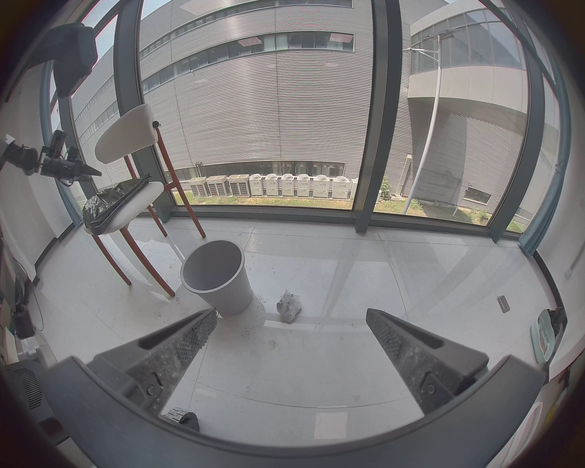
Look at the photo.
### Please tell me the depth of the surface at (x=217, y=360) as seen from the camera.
42.8 cm

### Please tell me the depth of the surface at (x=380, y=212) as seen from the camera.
96.1 cm

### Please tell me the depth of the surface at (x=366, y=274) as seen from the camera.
68.5 cm

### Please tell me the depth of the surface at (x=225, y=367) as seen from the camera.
41.2 cm

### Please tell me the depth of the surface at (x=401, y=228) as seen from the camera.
92.0 cm

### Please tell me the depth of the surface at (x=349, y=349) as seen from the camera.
45.2 cm

